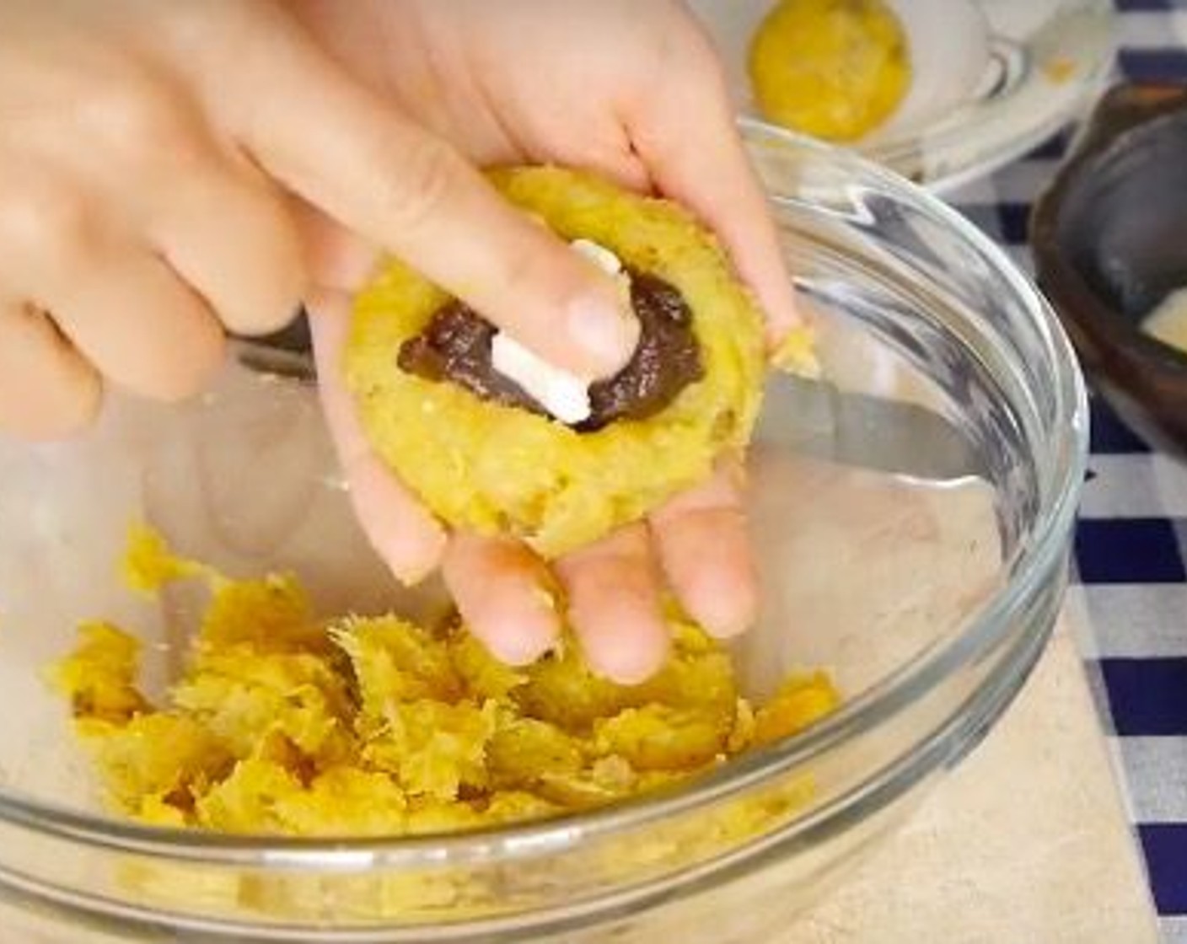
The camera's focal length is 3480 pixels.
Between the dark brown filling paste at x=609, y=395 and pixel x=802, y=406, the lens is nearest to the dark brown filling paste at x=609, y=395.
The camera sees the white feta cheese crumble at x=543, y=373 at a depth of 665 mm.
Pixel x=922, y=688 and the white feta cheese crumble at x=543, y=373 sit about 95 mm from each other.
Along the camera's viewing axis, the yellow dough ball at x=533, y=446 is 669 mm out.
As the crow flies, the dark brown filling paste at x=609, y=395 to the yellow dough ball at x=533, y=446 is 17 mm.
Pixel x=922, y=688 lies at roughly 637 mm from the camera.
